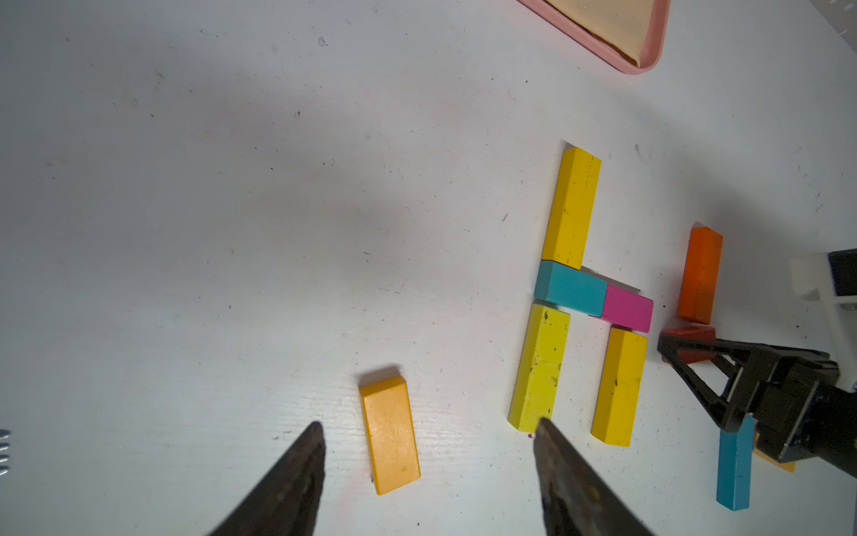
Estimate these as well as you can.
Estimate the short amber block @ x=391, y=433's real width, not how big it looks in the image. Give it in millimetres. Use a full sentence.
The short amber block @ x=391, y=433 has a width of 29 millimetres.

